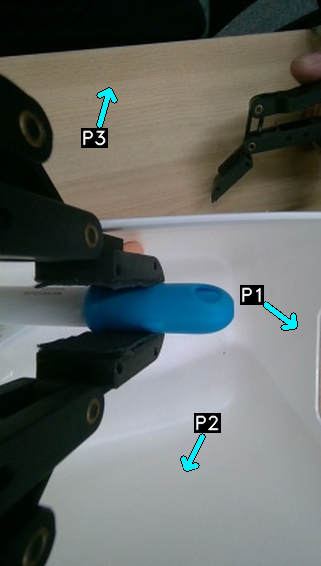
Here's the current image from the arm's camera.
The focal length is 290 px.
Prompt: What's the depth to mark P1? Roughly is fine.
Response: 19 cm

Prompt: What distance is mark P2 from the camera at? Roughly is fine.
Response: 22 cm

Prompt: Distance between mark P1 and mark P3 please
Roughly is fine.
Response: 21 cm

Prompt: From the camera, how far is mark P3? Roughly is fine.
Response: 20 cm

